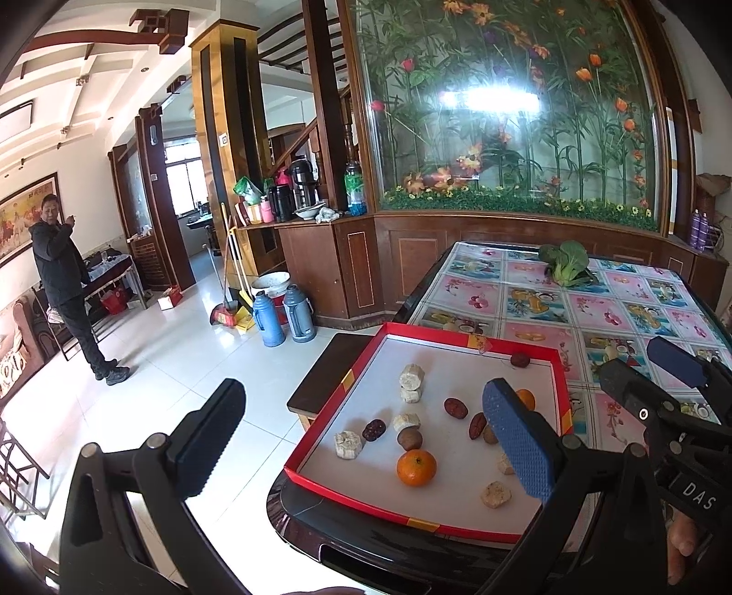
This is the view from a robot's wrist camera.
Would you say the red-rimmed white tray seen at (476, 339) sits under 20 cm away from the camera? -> No.
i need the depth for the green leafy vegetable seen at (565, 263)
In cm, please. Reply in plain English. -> Approximately 49 cm.
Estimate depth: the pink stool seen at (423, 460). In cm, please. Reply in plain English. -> I can't spot any pink stool.
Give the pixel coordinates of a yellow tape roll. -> I don't see any yellow tape roll in this image.
